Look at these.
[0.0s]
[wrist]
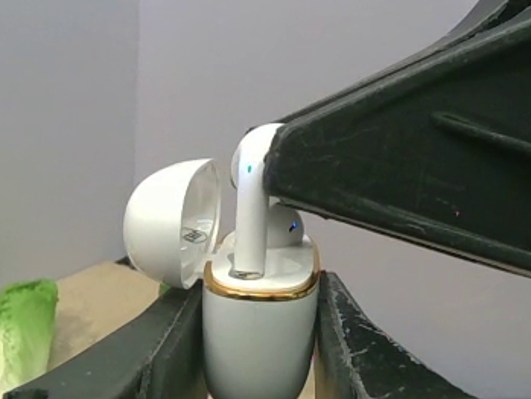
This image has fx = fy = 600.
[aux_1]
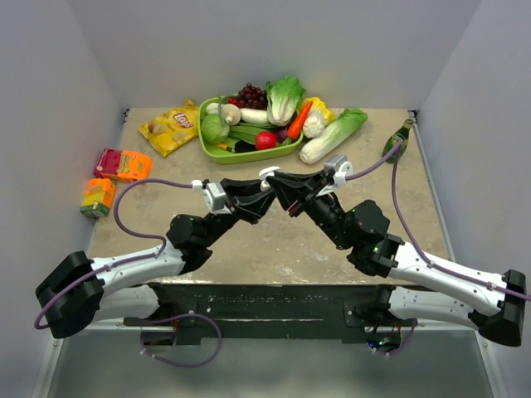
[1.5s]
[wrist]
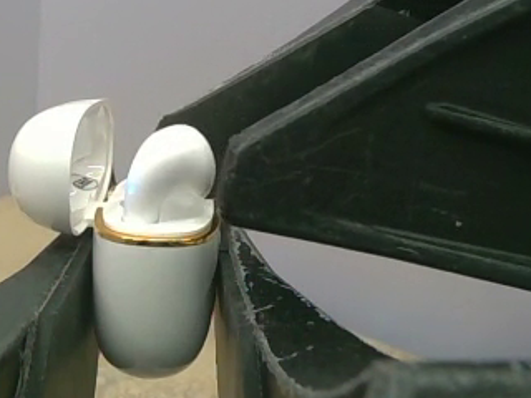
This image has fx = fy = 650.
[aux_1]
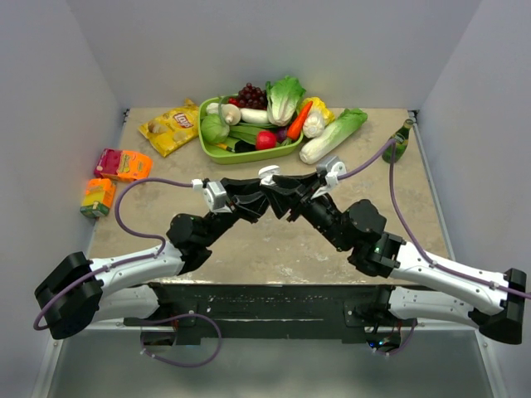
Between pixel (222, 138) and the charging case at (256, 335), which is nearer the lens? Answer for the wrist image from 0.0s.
the charging case at (256, 335)
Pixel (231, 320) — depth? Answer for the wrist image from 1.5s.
3.6 inches
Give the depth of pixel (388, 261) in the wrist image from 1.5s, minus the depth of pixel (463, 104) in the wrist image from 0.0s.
25.3 inches
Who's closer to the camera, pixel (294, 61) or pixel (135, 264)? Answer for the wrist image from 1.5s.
pixel (135, 264)
